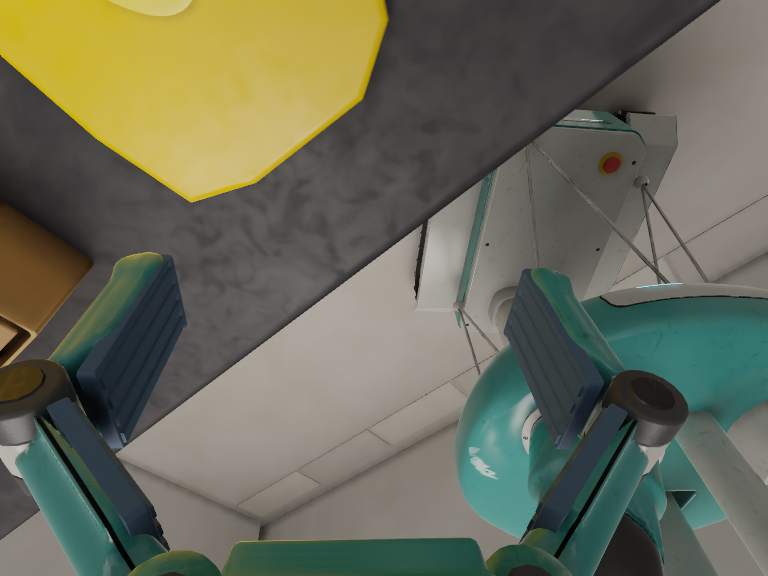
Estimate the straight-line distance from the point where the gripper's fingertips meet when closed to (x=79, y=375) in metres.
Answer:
0.070

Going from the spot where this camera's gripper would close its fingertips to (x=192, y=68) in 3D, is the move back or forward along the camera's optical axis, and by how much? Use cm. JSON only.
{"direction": "forward", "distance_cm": 15.5}

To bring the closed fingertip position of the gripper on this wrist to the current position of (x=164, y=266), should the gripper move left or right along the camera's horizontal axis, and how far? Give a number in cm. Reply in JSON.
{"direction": "left", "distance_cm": 4.7}

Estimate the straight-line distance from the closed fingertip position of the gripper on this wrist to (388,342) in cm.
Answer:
135.7

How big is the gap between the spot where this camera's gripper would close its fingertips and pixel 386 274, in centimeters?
118.9

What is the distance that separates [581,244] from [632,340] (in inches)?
22.77

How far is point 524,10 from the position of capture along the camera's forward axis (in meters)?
0.294

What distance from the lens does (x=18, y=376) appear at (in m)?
0.085

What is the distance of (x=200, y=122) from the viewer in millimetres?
311

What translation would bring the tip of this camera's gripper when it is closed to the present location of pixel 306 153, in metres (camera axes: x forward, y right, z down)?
(0.205, -0.048, -0.101)

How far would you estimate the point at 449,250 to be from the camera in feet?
3.623

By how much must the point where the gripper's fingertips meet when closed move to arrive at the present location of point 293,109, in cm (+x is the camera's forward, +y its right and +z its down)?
(17.3, -5.1, -12.1)

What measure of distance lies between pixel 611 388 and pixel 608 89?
1163 millimetres

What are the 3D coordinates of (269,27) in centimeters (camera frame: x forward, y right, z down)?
(28.0, -6.9, -15.7)

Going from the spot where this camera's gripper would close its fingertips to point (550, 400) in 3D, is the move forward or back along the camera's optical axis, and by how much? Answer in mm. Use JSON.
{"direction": "back", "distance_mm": 23}

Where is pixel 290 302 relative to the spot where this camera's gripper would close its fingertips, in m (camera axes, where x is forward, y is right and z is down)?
(0.286, -0.076, 0.011)

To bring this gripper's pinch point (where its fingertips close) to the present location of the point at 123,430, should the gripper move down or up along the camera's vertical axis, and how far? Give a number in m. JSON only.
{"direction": "down", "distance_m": 0.029}

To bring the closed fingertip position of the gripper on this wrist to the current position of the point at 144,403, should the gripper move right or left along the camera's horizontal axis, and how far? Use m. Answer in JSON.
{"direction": "left", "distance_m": 0.047}

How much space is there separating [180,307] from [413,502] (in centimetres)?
169.6

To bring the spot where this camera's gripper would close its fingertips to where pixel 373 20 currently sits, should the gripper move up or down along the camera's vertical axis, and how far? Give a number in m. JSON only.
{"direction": "up", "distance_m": 0.164}
